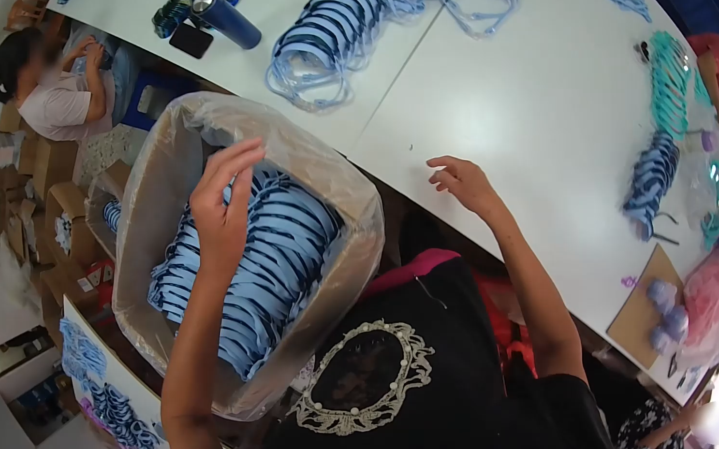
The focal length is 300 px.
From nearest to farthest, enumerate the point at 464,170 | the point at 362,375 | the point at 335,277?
the point at 362,375
the point at 335,277
the point at 464,170

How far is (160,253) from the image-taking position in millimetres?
596

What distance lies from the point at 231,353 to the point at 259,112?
51.2 cm

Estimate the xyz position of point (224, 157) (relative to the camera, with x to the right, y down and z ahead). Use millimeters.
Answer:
(-141, -69, 285)

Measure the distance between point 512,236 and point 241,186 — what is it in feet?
1.26

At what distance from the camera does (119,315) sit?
518 mm

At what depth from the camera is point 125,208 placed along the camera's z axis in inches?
17.38

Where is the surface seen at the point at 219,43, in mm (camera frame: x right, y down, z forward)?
(-376, -488, 634)

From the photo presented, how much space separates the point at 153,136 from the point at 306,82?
366 mm

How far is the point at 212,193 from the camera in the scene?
0.912 feet

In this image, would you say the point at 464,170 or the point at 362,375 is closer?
the point at 362,375

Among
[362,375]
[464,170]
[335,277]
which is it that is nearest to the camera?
[362,375]

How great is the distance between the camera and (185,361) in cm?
30.5

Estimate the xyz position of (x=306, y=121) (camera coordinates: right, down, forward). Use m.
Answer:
(-0.121, -0.235, 0.646)

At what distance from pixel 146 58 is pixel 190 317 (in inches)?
58.92

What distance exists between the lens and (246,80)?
2.117 ft

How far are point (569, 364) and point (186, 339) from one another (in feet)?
1.59

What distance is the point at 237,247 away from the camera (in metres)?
0.31

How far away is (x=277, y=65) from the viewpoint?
24.22 inches

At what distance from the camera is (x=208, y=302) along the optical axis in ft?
1.03

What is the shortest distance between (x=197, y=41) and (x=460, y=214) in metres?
0.83

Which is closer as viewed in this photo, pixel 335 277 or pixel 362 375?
pixel 362 375
